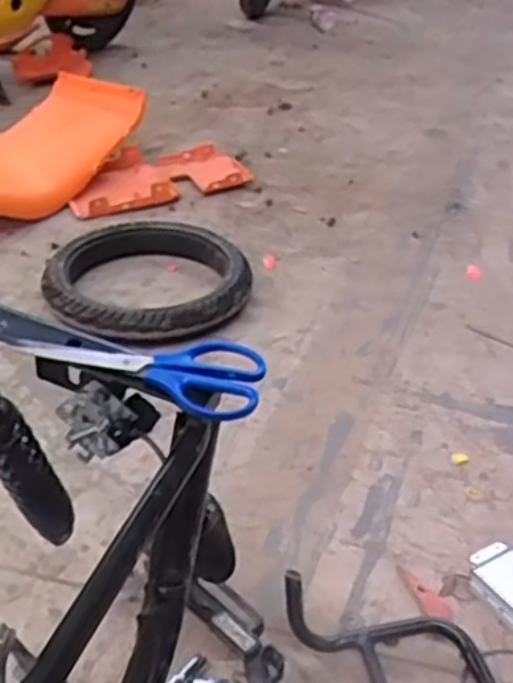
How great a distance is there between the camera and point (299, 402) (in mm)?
1230

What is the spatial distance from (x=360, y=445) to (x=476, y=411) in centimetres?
20.3

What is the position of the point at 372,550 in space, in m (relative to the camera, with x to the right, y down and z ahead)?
(0.142, 0.257, 0.983)

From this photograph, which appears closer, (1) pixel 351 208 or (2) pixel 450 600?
(2) pixel 450 600

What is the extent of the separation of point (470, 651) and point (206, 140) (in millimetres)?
1512

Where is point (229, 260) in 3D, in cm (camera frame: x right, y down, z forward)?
(-4.9, -14.4, 146.2)

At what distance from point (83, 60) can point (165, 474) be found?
2.243m

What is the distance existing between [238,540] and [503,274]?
844 millimetres

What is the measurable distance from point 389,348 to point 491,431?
0.234 metres

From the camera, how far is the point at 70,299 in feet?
4.394

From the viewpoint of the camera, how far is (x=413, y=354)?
1.320 m

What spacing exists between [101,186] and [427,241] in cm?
71.7

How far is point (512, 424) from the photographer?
119.0cm

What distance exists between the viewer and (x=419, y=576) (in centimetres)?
94.4

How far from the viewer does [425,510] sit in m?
1.041

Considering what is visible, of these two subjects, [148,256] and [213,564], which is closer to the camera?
[213,564]

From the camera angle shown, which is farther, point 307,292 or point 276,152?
point 276,152

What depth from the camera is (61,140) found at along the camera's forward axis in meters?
1.908

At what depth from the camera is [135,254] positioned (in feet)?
5.163

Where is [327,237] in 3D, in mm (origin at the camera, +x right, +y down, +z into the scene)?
(145, -214, 1686)

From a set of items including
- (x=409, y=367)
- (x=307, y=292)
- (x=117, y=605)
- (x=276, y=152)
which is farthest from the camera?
(x=276, y=152)

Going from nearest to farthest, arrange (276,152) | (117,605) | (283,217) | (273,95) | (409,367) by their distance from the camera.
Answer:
(117,605)
(409,367)
(283,217)
(276,152)
(273,95)

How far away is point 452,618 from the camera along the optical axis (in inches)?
35.21
